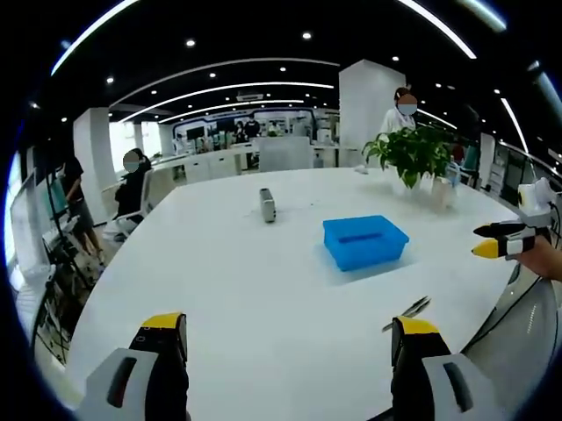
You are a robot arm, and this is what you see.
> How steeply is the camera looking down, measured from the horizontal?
25 degrees
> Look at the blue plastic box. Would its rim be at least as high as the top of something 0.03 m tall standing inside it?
yes
